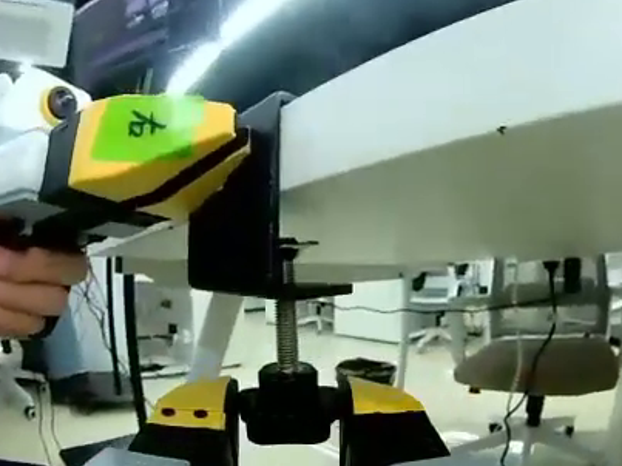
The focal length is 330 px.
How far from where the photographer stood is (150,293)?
2134mm

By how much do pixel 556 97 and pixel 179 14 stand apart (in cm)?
92.8

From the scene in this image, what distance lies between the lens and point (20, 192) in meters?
0.07

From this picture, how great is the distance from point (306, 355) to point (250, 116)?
269.7 cm

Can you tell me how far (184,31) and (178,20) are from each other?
4.3cm

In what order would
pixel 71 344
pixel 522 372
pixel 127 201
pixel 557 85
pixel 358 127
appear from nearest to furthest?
1. pixel 557 85
2. pixel 358 127
3. pixel 127 201
4. pixel 522 372
5. pixel 71 344

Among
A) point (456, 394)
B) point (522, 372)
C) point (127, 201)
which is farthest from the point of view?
point (456, 394)

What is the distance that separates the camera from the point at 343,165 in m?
0.07

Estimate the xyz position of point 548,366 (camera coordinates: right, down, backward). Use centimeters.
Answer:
(57.3, 32.3, -58.0)

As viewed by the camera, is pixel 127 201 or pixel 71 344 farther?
pixel 71 344

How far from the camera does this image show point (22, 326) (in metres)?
0.11

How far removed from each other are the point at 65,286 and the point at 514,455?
109.5 cm

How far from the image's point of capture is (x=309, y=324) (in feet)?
12.34

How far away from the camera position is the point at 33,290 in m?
0.11

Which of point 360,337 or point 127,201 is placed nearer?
point 127,201

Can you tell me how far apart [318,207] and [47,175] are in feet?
0.28

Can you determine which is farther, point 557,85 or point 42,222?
point 42,222

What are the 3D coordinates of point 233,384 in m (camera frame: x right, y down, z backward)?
(-0.026, 0.054, -0.103)

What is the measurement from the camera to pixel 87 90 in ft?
2.57

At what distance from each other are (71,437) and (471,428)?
167.8cm

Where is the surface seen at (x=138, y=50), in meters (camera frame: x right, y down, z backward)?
(-0.483, -0.516, -0.720)

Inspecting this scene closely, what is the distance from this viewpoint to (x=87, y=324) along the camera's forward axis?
4.720 ft

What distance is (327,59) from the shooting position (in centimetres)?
316.9
